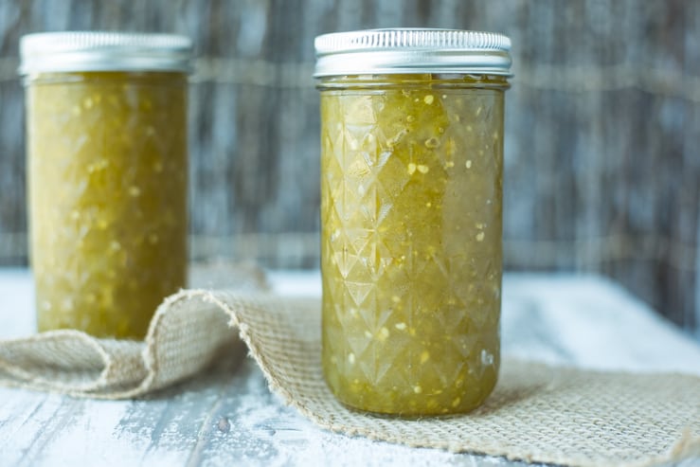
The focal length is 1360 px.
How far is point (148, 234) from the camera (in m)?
0.56
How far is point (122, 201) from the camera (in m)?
0.55
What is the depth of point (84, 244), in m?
0.55
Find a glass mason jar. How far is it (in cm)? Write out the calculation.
Location: (411, 217)
Endpoints: (411, 413), (414, 29)
Size in the image = √((414 − 411)² + (413 − 29)²) = 384 px
Physical size ≈ 13.7 cm
Depth = focal length × physical size / size in the image = 1360 × 13.7 / 384 = 48.5 cm
